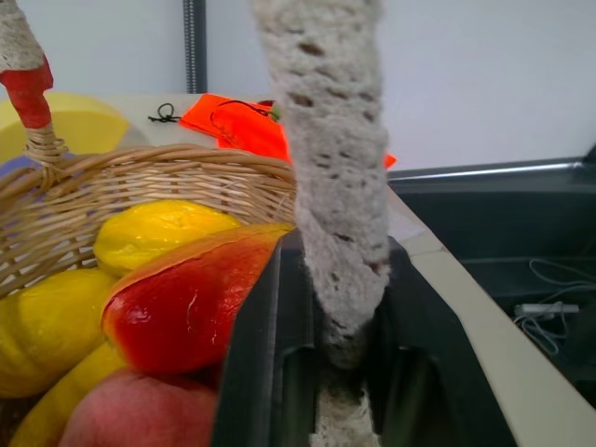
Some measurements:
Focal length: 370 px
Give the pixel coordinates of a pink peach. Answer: (141,413)
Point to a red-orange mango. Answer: (187,298)
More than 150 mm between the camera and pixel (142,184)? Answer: Yes.
